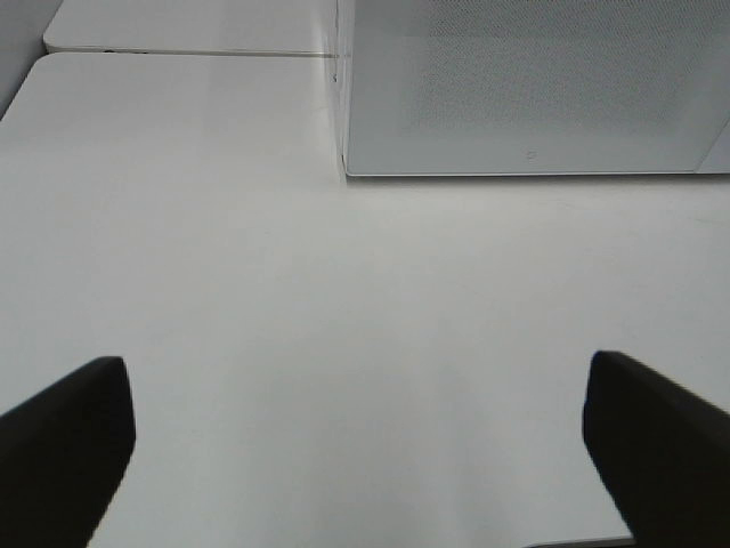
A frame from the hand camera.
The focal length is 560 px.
- how far is it the surface at (573, 420) to the surface at (590, 476)
Options: 3.7 cm | 1.8 cm | 2.6 cm
- 3.7 cm
- Estimate the camera's range to the surface at (185, 452).
Options: 24.2 cm | 54.5 cm | 36.3 cm
- 36.3 cm
- Quick one: depth of the surface at (102, 222)?
Options: 105.5 cm | 49.7 cm
- 49.7 cm
- Of the two, the surface at (241, 499) and the surface at (343, 206), which is closest to the camera?
Options: the surface at (343, 206) | the surface at (241, 499)
- the surface at (241, 499)
- how far away is the surface at (590, 476) from the camera in this shot
Options: 21.1 cm | 12.3 cm | 7.1 cm | 36.4 cm
- 36.4 cm
- What's the length of the vector from the surface at (343, 206) to the surface at (185, 452)?
Options: 11.9 cm | 5.6 cm | 25.3 cm
- 25.3 cm
- depth from camera for the surface at (300, 222)
Options: 50.6 cm | 29.7 cm | 17.4 cm
- 50.6 cm
